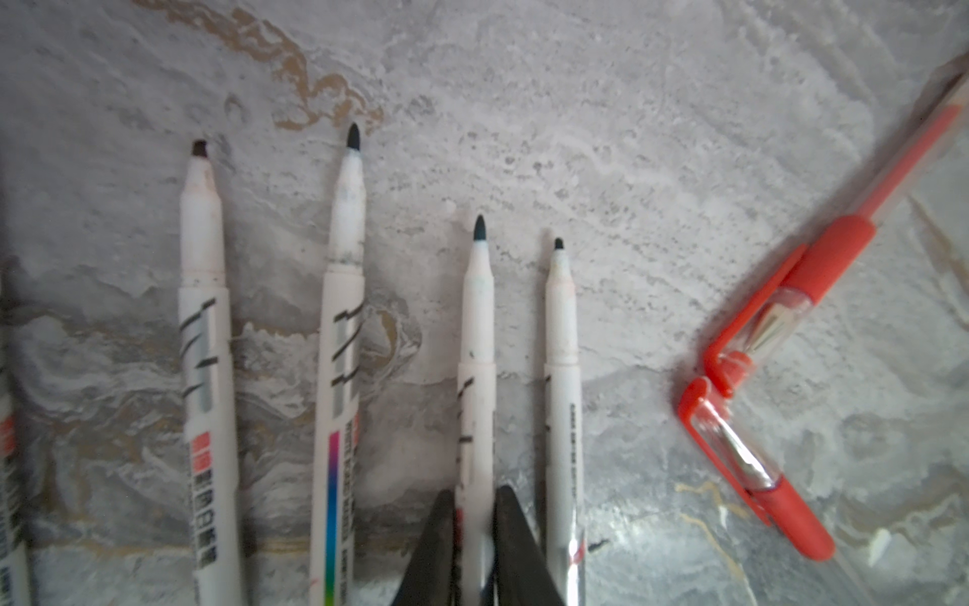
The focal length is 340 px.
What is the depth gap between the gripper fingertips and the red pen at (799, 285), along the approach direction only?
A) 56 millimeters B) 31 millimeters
B)
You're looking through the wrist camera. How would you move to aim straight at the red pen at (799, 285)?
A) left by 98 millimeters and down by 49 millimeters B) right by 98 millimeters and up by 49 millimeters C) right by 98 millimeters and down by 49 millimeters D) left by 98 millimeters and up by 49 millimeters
B)
